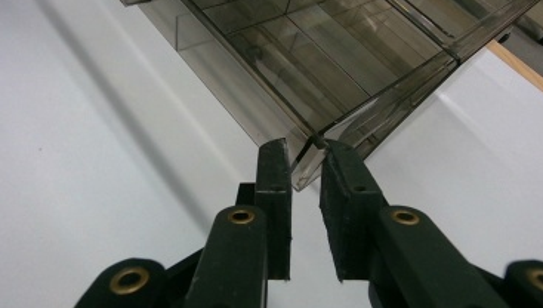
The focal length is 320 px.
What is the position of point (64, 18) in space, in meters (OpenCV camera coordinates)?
(-0.144, -0.094, 0.222)

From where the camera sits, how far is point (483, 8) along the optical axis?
0.716ft

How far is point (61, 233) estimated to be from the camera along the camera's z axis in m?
0.157

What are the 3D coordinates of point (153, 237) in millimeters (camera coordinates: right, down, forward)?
(-60, 43, 166)

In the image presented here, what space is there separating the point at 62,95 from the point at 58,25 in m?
0.061

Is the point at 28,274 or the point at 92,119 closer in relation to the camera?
the point at 28,274

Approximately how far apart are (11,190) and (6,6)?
0.137 metres

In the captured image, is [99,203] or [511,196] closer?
[99,203]

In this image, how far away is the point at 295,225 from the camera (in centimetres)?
18.8

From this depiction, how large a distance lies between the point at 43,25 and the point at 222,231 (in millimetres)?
230

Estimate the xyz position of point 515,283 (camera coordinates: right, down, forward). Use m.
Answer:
(0.042, 0.022, 0.054)

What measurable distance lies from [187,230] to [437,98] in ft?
0.772

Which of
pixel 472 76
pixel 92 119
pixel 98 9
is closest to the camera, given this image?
pixel 92 119

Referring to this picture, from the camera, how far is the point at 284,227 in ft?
0.249

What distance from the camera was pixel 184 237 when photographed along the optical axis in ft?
0.556

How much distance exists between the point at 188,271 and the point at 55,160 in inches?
5.77

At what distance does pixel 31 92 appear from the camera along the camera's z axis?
189 mm

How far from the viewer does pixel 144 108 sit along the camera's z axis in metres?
0.202

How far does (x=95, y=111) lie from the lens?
0.633ft

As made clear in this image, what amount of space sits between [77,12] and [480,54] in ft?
1.229

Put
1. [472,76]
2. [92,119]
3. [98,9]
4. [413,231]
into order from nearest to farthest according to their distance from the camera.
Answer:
[413,231], [92,119], [98,9], [472,76]

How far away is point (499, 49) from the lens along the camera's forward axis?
384mm
